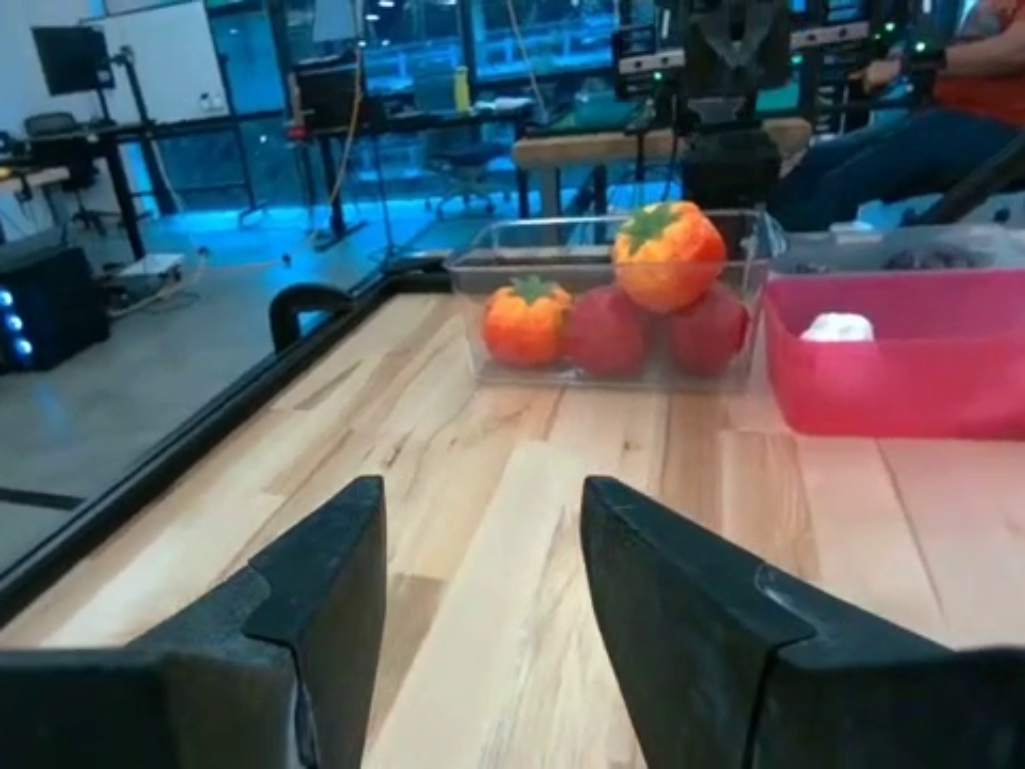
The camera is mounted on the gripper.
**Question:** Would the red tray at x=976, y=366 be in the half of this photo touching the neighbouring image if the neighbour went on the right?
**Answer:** Yes.

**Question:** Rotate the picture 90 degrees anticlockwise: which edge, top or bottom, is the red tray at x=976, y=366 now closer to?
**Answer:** Top.

